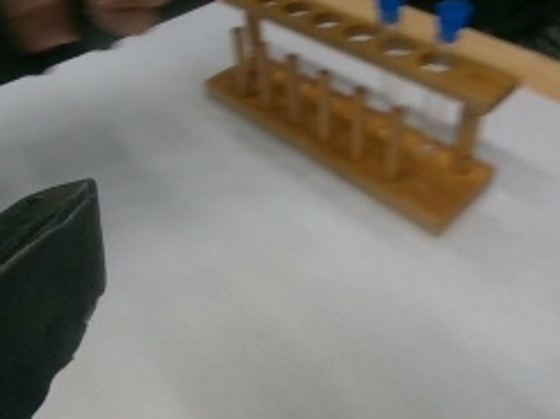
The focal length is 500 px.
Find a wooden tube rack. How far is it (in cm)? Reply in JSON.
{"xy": [426, 176], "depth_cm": 32.8}
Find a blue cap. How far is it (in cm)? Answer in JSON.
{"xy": [456, 10], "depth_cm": 27.3}
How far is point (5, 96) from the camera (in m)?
0.456
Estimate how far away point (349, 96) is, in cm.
40.1
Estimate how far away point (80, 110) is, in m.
0.434
